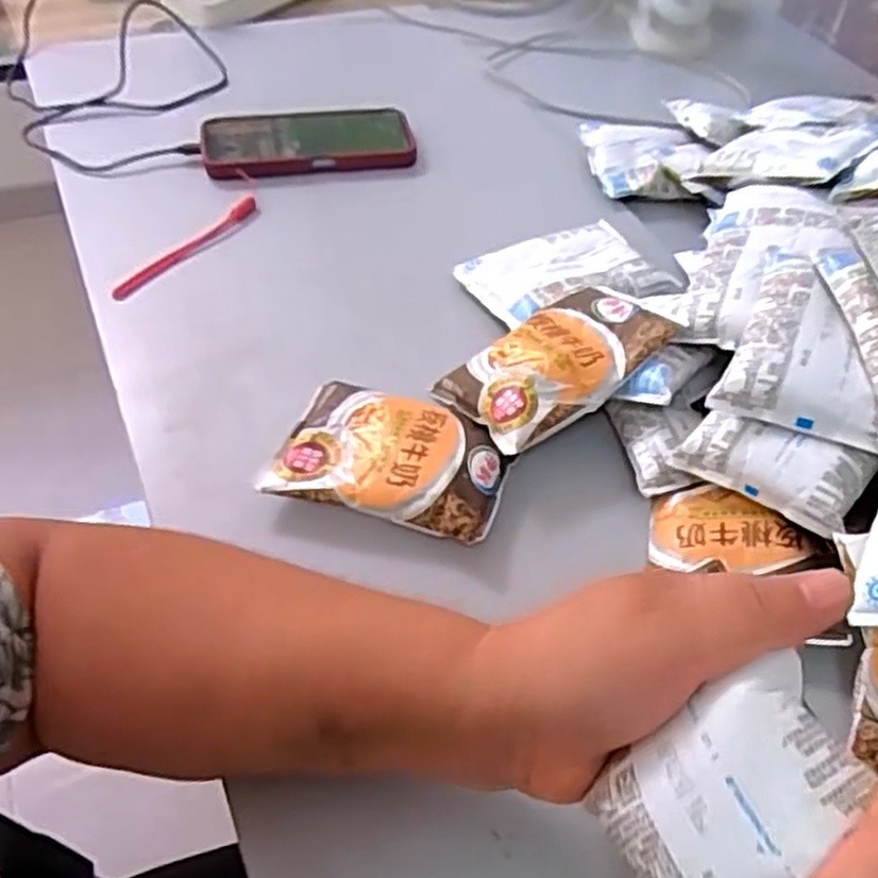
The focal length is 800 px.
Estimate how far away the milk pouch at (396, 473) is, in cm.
44.6
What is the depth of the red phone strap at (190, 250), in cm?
57.3
